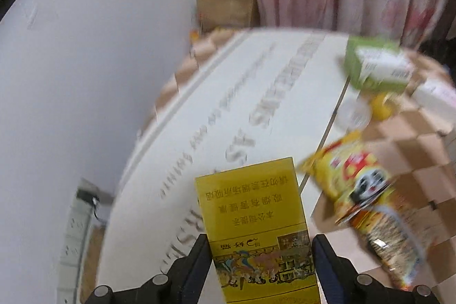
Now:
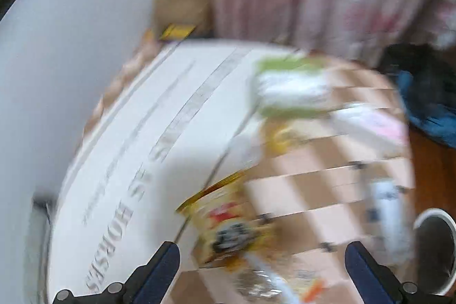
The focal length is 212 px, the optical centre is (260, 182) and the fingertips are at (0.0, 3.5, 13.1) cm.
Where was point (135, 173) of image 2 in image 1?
[233, 139]
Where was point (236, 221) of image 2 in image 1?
[373, 168]
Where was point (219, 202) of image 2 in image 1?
[352, 152]
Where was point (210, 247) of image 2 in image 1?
[349, 198]
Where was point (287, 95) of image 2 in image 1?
[383, 67]
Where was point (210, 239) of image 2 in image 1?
[349, 189]
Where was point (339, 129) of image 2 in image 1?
[421, 104]
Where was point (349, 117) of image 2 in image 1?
[430, 91]
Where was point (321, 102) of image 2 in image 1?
[409, 77]
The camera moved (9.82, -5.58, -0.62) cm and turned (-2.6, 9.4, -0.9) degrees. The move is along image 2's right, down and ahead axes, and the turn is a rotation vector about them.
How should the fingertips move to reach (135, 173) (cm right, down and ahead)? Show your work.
Same point in image 1: (233, 139)
Lens distortion: too large to triangulate
Depth ≈ 25.9 cm
Right of the camera ≈ -17.4 cm
Down from the camera ≈ -1.2 cm
From the fingertips = (right, down, depth) - fingertips = (-17.4, -1.2, 25.9) - (0.0, 3.5, 13.1) = (-17.4, -4.7, 12.8) cm
If I closed now, would that point be between the fingertips? no
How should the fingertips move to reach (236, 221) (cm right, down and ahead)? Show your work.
Same point in image 1: (373, 168)
Lens distortion: too large to triangulate
Depth ≈ 20.5 cm
Right of the camera ≈ -2.4 cm
Down from the camera ≈ 3.9 cm
From the fingertips = (right, down, depth) - fingertips = (-2.4, 3.9, 20.5) - (0.0, 3.5, 13.1) = (-2.4, 0.4, 7.4) cm
If I closed now, would that point be between the fingertips? no
